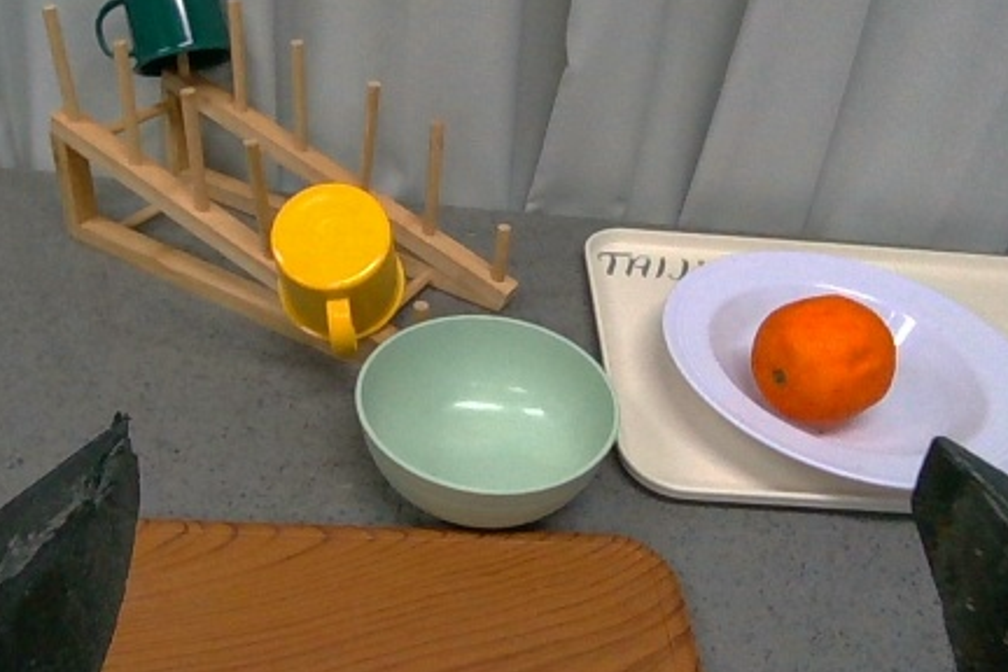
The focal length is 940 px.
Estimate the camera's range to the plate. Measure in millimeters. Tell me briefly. Roughly 591 mm from the viewpoint.
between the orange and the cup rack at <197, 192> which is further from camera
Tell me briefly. The cup rack is the more distant one.
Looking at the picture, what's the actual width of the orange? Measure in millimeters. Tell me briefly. About 76 mm, judging by the image.
